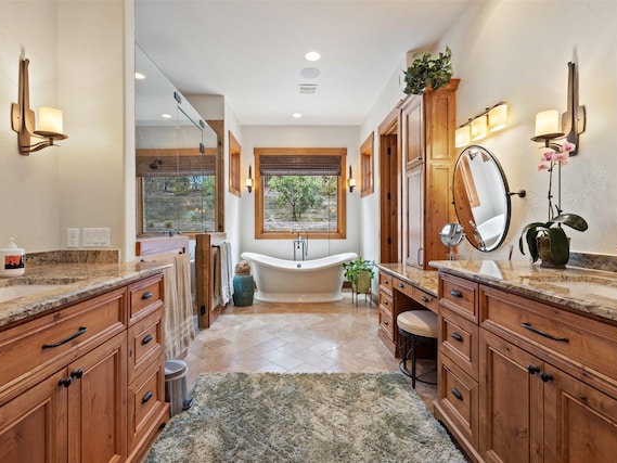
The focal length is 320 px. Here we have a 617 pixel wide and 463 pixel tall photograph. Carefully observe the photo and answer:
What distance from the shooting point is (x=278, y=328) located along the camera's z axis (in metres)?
3.60

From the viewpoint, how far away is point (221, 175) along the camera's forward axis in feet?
13.9

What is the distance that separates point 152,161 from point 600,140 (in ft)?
8.43

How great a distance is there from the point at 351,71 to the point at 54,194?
10.0 ft

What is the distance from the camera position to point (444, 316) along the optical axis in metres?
1.82

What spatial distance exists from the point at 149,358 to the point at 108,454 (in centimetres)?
45

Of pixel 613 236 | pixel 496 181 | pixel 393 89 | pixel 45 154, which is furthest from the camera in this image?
pixel 393 89

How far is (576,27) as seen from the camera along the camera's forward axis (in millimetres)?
1632

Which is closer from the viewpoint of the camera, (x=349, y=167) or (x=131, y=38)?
(x=131, y=38)

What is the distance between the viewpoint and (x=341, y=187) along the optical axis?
5.76 meters

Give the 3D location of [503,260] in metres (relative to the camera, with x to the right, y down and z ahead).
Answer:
(1.20, 0.18, 2.05)

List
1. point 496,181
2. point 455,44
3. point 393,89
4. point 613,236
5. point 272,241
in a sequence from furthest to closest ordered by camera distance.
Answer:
point 272,241, point 393,89, point 455,44, point 496,181, point 613,236

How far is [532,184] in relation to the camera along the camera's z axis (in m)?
1.95

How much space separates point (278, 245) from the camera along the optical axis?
5.64m

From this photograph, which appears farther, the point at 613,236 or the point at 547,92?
the point at 547,92

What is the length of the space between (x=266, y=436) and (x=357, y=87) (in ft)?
12.4

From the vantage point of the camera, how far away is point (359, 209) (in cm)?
572

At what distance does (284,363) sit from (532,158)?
7.42 feet

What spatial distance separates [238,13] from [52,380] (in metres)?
2.74

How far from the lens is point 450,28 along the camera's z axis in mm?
2815

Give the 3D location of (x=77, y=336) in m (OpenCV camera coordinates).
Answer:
(-0.81, 0.37, 1.10)

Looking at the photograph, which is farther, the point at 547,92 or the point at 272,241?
the point at 272,241

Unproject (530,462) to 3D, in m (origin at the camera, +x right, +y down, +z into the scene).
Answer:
(0.78, 0.81, 1.17)
